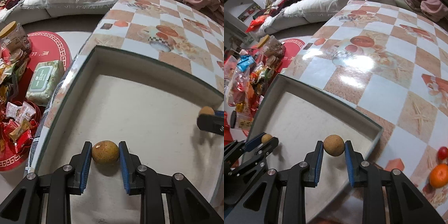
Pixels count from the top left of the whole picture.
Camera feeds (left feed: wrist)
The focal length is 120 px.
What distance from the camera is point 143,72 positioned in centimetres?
15.9

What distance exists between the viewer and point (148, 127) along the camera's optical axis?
142 mm

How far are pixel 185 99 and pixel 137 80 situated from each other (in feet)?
0.250

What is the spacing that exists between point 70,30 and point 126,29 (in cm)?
108.5

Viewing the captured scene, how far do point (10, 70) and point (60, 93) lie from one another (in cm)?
34.2

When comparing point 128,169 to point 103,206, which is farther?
point 103,206

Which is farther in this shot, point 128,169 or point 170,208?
point 128,169

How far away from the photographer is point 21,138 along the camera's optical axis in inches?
11.17

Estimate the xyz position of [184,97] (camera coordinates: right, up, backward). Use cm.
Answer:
(10.6, 2.2, -15.5)

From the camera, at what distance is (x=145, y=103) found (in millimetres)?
152

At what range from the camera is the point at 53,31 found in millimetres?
977

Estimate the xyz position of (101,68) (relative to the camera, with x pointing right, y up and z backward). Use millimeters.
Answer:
(-15, 63, -168)

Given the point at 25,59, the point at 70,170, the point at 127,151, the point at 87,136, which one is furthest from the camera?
the point at 25,59

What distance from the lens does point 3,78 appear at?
0.290 m

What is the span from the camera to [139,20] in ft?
0.708

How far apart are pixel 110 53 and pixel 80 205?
19.4cm

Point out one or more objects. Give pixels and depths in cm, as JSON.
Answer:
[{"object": "shallow white tray", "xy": [143, 117], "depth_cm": 14.6}, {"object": "wipes pack", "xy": [43, 81], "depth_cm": 32.0}, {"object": "round brown fruit", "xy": [105, 152], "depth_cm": 10.4}]

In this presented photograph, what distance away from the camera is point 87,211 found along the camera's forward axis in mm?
107
